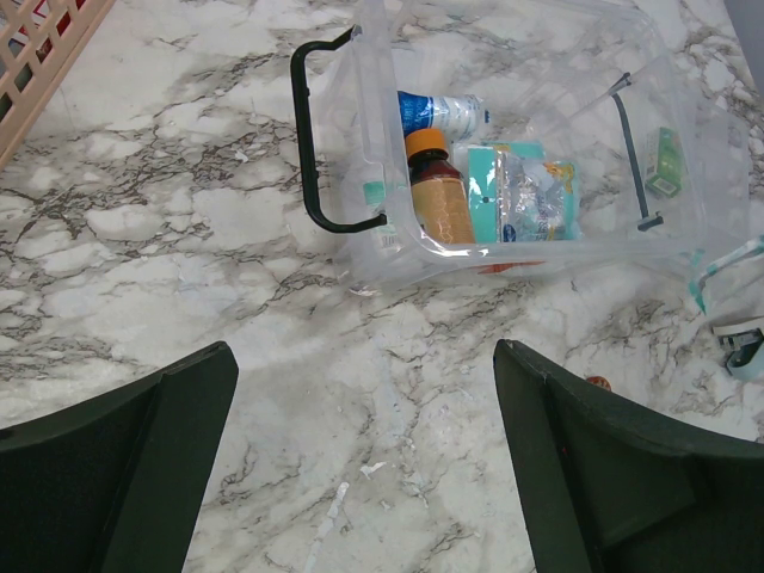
1. Along the camera's axes (x right, y down, z forward), how many centimetres is the black handle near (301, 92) from the gripper's fingertips in x, in y, and in z? Make each value positive if it lies on that axis's positive side of the fingertips.
(-3.8, -12.4, 9.7)
2. In centimetres, what are the coordinates of the blue label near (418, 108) in a camera-aligned frame (x right, y down, z forward) whose origin is the gripper's fingertip point?
(3.0, -14.8, 17.8)
